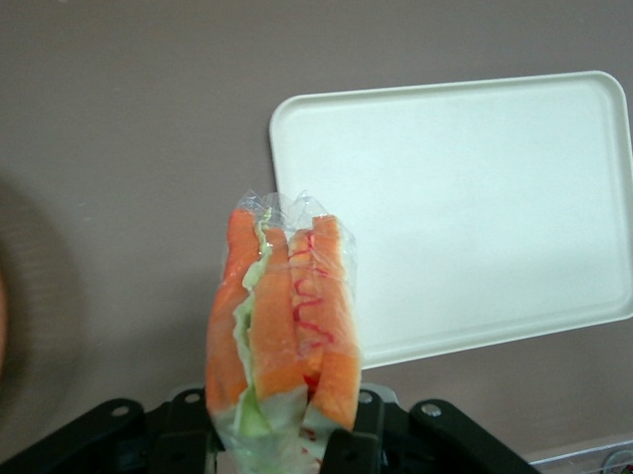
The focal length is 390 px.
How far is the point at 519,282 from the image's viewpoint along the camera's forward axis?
1.315 feet

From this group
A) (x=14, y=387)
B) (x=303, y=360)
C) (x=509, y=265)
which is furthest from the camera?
(x=509, y=265)

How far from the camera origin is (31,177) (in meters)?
0.342

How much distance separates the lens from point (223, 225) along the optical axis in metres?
0.364

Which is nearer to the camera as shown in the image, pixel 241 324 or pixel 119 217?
pixel 241 324

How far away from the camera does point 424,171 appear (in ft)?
1.273

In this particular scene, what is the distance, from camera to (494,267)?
1.303 feet

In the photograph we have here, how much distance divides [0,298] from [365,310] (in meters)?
0.312

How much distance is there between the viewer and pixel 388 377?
38.1 centimetres

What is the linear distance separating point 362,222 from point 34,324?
310 millimetres

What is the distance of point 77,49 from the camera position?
13.74 inches

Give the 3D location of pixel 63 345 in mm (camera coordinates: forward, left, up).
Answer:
(342, 226, -97)

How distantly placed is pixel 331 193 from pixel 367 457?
30.4 centimetres

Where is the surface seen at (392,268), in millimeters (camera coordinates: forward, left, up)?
(381, -75, -31)

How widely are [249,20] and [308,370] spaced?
0.366m

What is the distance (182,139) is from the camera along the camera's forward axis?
1.181ft

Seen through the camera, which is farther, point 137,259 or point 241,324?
point 137,259

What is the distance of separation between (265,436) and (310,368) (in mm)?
21

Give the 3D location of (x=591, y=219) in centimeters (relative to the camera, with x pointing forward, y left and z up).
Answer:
(41.3, -29.7, 1.9)

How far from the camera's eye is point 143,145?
0.355 meters

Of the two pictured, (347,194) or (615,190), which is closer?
(347,194)

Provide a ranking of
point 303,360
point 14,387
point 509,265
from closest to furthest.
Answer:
point 303,360 < point 14,387 < point 509,265

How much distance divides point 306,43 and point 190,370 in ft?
1.087
